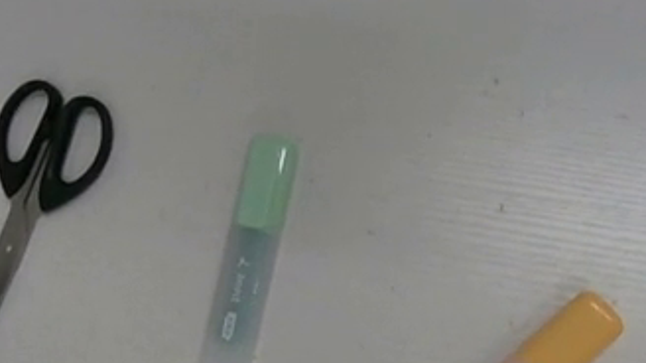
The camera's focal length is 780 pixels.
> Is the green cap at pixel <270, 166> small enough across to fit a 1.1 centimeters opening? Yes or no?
no
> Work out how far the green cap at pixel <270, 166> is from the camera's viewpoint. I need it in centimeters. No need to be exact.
about 36 centimeters
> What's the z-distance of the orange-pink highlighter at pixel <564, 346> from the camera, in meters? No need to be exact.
about 0.32 meters
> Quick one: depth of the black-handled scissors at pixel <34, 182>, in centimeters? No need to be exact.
about 39 centimeters
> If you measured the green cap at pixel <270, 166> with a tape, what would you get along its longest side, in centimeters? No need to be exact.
about 4 centimeters
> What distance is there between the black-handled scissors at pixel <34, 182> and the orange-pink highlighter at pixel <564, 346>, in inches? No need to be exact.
about 10 inches
